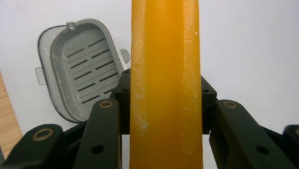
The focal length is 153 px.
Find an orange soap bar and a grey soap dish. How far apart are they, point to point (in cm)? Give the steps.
Orange soap bar: at (166, 84), depth ≈ 7.1 cm
Grey soap dish: at (81, 66), depth ≈ 19.4 cm
Gap across the image ≈ 9.7 cm
Depth gap = 19.4 - 7.1 = 12.3 cm
Distance = sqrt(gap across the image^2 + depth gap^2) = sqrt(9.7^2 + 12.3^2) = 15.7 cm
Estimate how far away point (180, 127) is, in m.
0.070
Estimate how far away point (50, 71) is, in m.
0.173
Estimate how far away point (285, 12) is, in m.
0.269
